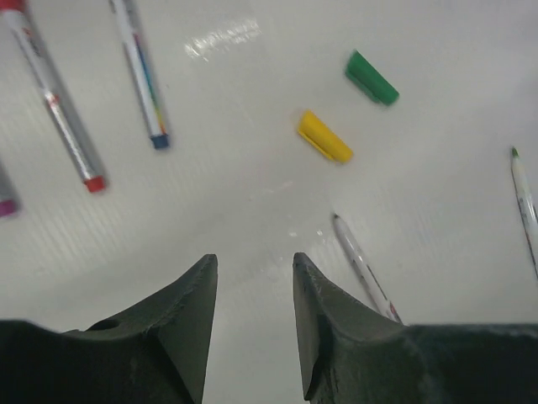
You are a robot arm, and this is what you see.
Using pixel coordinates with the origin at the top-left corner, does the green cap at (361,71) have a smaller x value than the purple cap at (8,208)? No
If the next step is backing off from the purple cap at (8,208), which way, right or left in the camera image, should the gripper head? Right
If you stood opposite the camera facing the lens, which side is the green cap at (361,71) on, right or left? Left
